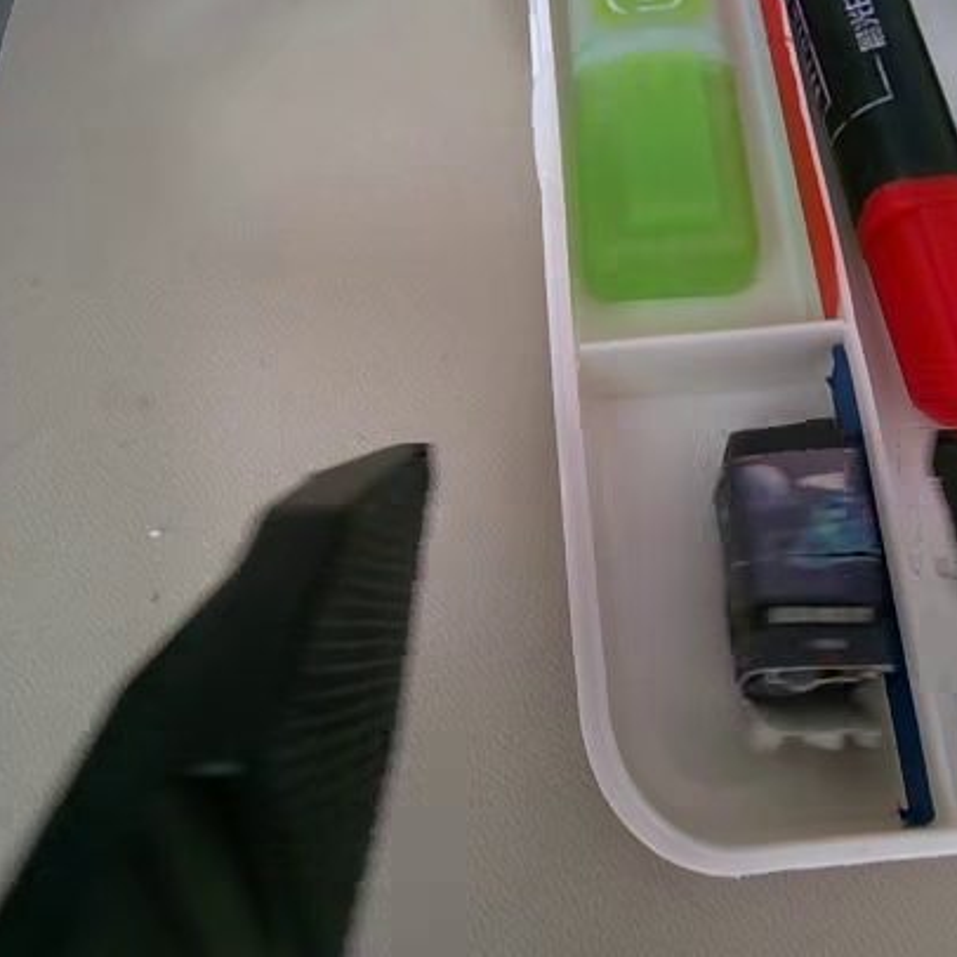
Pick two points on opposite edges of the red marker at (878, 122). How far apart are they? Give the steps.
Actual size ≈ 1.7 cm
Edges: (828, 140), (943, 100)
Apparent size = sqrt((943 - 828)^2 + (140 - 100)^2) = 122 px
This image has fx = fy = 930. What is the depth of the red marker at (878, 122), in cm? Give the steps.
Depth = focal length * actual size / apparent size = 930 * 1.7 / 122 = 13.0 cm
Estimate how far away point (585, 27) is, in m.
0.15
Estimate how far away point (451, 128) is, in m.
0.15
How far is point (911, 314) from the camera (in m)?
0.13
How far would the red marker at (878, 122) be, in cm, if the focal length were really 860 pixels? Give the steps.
Depth = focal length * actual size / apparent size = 860 * 1.7 / 122 = 12.0 cm
